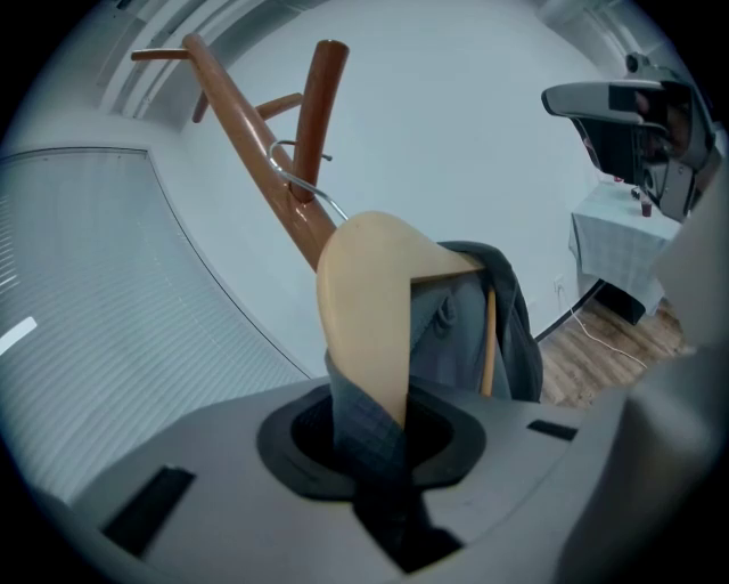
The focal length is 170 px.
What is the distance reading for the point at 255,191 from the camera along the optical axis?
0.538 meters

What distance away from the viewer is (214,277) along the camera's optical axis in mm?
452

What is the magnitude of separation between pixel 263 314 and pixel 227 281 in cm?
19.2

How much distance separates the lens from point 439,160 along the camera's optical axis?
1.595 feet

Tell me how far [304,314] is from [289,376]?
266mm

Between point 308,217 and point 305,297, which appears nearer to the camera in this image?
point 308,217

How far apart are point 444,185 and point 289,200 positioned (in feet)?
1.993

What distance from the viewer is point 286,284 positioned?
66.9 centimetres

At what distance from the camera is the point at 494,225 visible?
0.561 metres

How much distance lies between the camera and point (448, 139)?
1.482 ft

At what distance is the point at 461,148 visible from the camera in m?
0.460

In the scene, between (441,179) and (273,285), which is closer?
(441,179)

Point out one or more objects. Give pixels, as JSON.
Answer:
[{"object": "beige wooden hanger", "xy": [365, 295]}]

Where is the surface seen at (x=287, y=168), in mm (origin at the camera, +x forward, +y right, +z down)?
(109, -60, -93)

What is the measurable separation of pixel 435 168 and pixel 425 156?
5.3 cm

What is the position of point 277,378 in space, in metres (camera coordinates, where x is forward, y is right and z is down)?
(0.558, -0.331, 0.329)

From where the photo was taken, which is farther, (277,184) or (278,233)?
(278,233)

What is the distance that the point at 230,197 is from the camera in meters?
0.540
